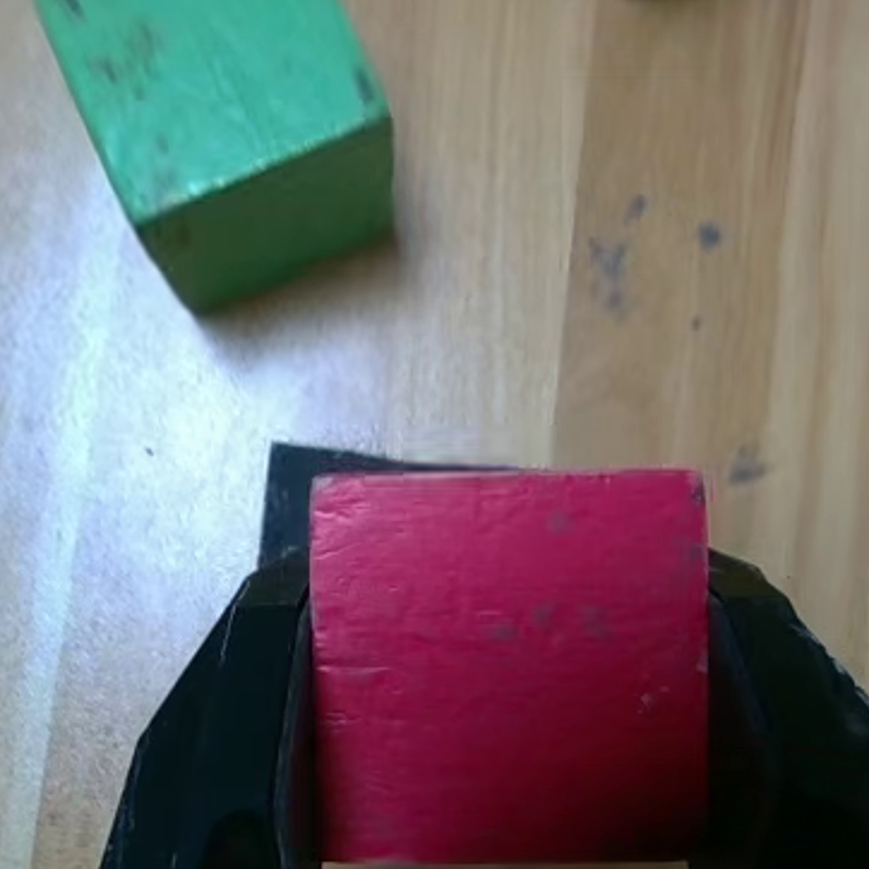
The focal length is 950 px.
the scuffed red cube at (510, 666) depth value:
9.4 centimetres
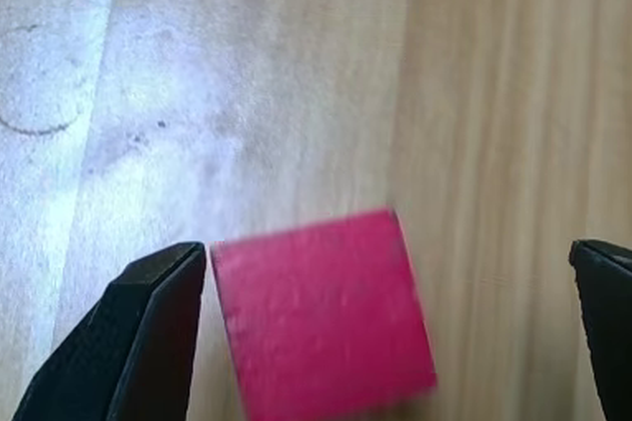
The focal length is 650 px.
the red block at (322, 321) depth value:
12.3 centimetres
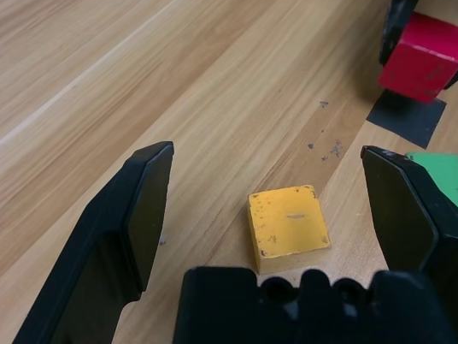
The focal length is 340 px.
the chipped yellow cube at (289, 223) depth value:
18.2 centimetres
